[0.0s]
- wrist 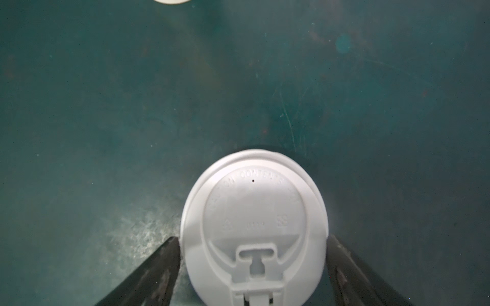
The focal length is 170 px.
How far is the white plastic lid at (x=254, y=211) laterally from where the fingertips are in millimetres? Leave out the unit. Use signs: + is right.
4
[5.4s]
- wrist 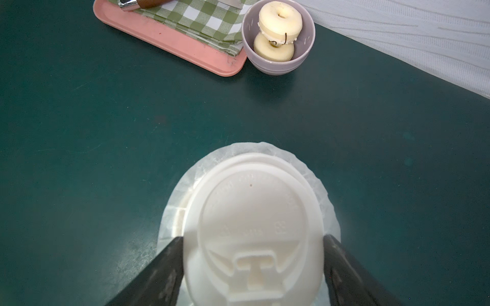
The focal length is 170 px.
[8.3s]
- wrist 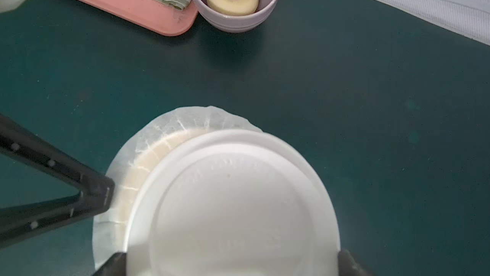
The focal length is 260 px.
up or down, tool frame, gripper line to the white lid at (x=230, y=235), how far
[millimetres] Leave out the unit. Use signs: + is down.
-6
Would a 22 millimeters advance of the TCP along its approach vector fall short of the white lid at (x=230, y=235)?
No.
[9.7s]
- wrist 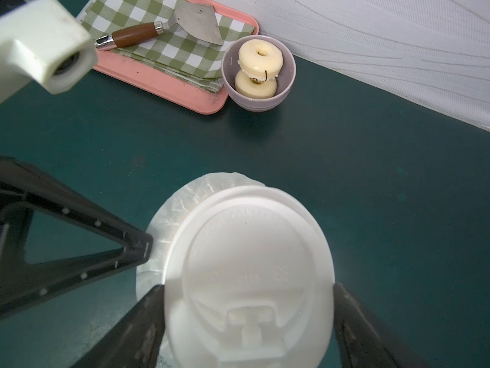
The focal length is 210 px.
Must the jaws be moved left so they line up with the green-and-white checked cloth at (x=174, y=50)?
Yes.
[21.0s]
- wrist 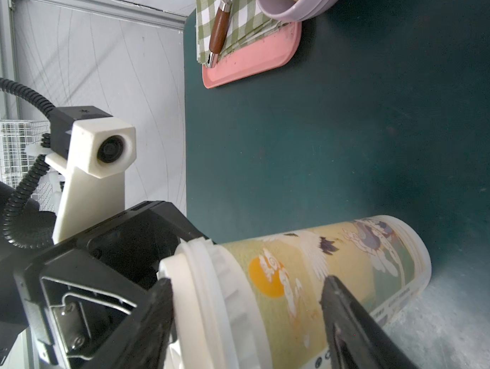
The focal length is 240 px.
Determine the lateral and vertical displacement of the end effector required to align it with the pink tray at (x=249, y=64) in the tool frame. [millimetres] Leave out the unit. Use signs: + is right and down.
[14, -42]
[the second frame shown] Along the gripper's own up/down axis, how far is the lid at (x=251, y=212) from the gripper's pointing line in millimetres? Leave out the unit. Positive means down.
-15
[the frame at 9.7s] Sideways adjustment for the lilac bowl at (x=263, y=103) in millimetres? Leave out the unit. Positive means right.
32
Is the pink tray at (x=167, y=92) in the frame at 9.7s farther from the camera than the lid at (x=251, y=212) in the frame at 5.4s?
Yes.
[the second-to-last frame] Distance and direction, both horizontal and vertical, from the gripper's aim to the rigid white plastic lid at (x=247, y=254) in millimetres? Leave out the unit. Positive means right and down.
[2, -12]
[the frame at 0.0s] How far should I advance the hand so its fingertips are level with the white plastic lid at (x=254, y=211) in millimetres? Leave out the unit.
13
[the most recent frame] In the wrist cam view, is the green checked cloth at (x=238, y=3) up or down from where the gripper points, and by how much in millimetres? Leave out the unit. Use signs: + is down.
-124
